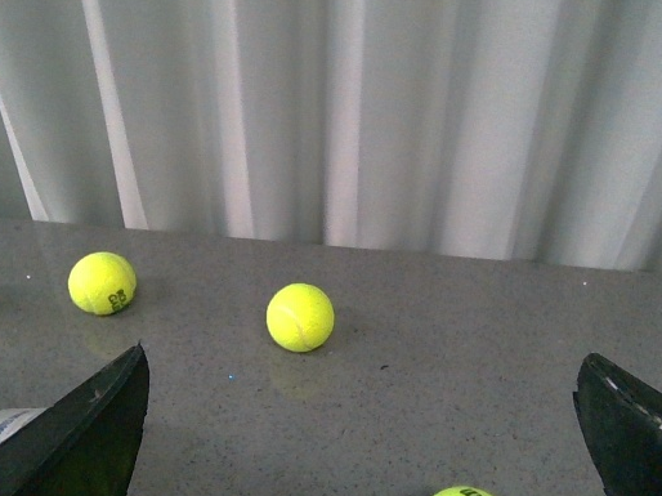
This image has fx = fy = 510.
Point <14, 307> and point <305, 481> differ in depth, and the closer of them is point <305, 481>.
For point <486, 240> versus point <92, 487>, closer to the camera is point <92, 487>.
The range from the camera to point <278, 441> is 426 millimetres.
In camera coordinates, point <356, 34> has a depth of 566 millimetres.
